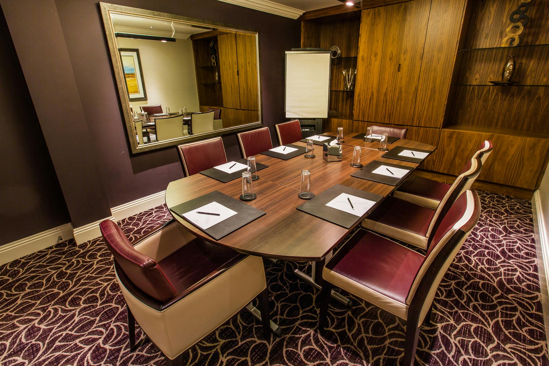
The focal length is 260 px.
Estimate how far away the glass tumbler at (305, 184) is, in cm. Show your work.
Edge pixels: (306, 169), (306, 199)
Physical size ≈ 16.7 cm
Apparent size = 199 − 169 = 30 px
Distance = focal length × physical size / apparent size = 260 × 16.7 / 30 = 144.7 cm
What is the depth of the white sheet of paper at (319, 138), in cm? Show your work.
Edge pixels: (306, 137), (330, 137)
Physical size ≈ 25.4 cm
Apparent size = 330 − 306 = 24 px
Distance = focal length × physical size / apparent size = 260 × 25.4 / 24 = 275.2 cm
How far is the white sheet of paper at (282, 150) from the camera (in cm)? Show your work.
Edge pixels: (269, 150), (298, 149)
Physical size ≈ 26.2 cm
Apparent size = √((298 − 269)² + (150 − 149)²) = 29 px
Distance = focal length × physical size / apparent size = 260 × 26.2 / 29 = 234.9 cm
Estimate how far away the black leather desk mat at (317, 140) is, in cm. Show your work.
Edge pixels: (301, 139), (335, 139)
Physical size ≈ 33.6 cm
Apparent size = 335 − 301 = 34 px
Distance = focal length × physical size / apparent size = 260 × 33.6 / 34 = 256.9 cm
